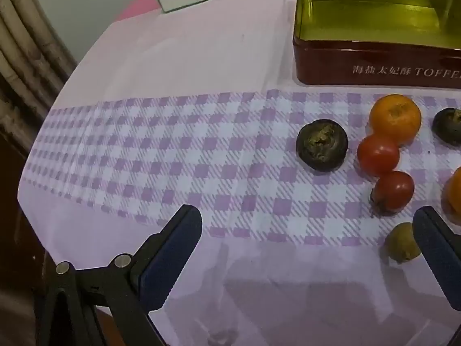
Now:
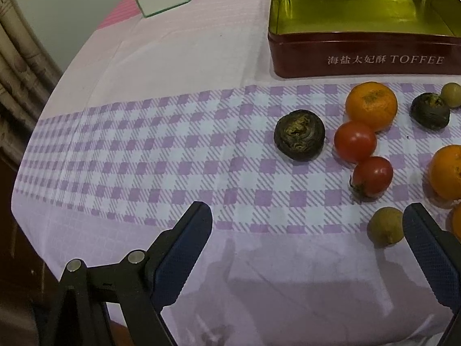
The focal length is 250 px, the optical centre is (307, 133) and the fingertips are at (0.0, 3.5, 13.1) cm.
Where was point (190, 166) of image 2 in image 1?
[207, 169]
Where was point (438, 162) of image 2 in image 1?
[458, 180]
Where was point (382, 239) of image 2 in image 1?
[399, 253]
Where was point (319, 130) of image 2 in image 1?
[343, 141]
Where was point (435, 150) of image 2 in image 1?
[456, 167]
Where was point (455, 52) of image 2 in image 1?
out of view
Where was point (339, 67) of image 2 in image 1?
[363, 77]
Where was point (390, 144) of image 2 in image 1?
[411, 159]
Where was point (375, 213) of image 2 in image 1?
[394, 228]
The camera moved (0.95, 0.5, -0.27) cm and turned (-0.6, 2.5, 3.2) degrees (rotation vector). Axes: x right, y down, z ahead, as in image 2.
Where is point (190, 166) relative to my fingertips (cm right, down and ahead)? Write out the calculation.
Same point in image 1: (207, 169)
Lens distortion: too large to triangulate
Estimated depth ≈ 19.6 cm
Right of the camera ≈ -9.9 cm
Down from the camera ≈ 2.8 cm
From the fingertips = (right, down, depth) - fingertips = (-9.9, 2.8, 19.6) - (0.0, 3.5, 13.1) = (-9.9, -0.7, 6.5) cm
Between the fingers? no
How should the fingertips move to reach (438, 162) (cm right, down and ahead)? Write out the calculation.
Same point in image 1: (458, 180)
Lens distortion: too large to triangulate
Estimated depth ≈ 16.0 cm
Right of the camera ≈ 9.4 cm
Down from the camera ≈ 2.1 cm
From the fingertips = (right, down, depth) - fingertips = (9.4, 2.1, 16.0) - (0.0, 3.5, 13.1) = (9.4, -1.4, 2.9) cm
Between the fingers? no
